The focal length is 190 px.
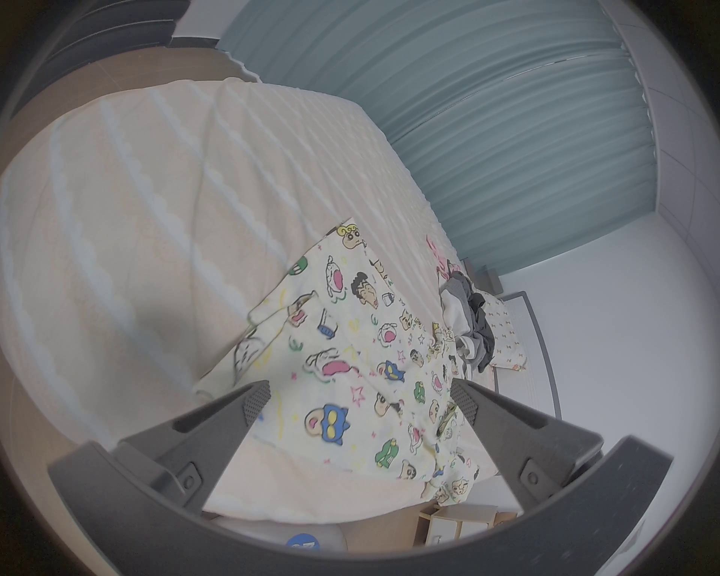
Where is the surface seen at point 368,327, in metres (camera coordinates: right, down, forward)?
(0.014, 0.059, 0.287)

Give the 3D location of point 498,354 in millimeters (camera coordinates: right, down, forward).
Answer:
(964, 461, 1126)

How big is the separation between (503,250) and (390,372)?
195.0 centimetres

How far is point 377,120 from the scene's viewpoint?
1.081 meters

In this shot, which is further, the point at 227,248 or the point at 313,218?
the point at 313,218

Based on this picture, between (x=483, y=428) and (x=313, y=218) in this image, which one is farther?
(x=313, y=218)

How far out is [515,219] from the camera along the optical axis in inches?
52.75

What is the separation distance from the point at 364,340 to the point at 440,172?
1475 mm

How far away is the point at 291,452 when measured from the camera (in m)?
0.133

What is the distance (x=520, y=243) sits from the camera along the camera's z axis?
149.2 centimetres

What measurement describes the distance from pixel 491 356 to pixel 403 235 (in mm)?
784

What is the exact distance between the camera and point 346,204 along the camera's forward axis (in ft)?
1.208

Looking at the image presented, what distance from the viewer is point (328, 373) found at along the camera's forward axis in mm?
192

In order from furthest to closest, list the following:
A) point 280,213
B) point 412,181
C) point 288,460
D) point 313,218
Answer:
1. point 412,181
2. point 313,218
3. point 280,213
4. point 288,460

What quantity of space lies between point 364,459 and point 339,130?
755 mm

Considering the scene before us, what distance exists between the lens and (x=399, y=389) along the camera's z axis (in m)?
0.287

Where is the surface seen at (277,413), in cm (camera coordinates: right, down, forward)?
(-6.6, 10.2, 13.5)

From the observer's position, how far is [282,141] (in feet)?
0.921

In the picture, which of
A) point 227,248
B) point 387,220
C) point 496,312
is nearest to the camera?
point 227,248

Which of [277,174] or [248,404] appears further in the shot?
[277,174]

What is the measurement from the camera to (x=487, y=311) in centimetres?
132.9

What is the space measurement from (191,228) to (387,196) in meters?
0.549

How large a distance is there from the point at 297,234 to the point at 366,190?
12.06 inches
